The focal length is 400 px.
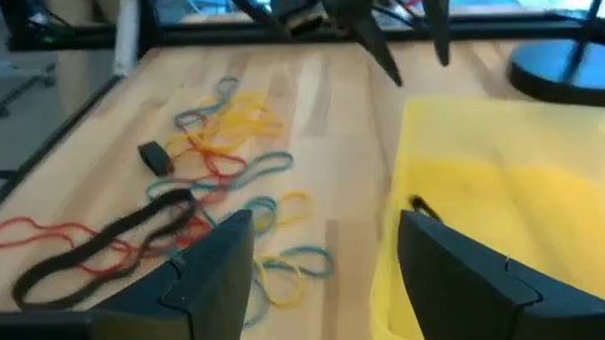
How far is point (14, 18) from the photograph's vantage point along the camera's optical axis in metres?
0.681

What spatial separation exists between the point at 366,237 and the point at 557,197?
17.9 centimetres

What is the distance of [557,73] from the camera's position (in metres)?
0.485

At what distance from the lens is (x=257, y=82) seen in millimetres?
565

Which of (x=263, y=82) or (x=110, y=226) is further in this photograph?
(x=263, y=82)

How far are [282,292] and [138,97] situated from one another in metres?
0.385

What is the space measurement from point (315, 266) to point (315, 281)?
1.4 cm

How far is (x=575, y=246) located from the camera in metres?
0.312

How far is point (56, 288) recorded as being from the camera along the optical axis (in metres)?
0.302

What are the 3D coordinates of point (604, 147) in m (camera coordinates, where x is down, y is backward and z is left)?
(-0.020, -0.351, -0.264)

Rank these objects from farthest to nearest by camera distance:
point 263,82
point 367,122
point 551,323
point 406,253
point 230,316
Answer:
point 263,82 → point 367,122 → point 406,253 → point 230,316 → point 551,323

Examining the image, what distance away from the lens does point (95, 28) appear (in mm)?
719

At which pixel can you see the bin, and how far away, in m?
(543, 188), 0.365 m

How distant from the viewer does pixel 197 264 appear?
7.1 centimetres

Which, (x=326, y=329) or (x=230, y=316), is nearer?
(x=230, y=316)

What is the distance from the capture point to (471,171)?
38.8 cm

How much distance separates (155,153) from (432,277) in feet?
1.210

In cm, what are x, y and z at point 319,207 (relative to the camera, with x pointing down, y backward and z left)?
(3.3, -35.9, -1.5)
